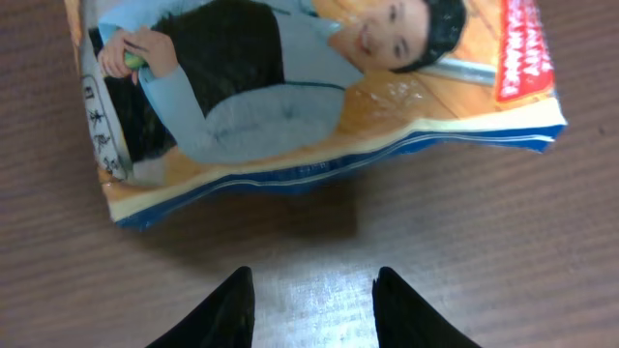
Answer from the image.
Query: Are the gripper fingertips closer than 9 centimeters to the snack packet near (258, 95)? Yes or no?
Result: yes
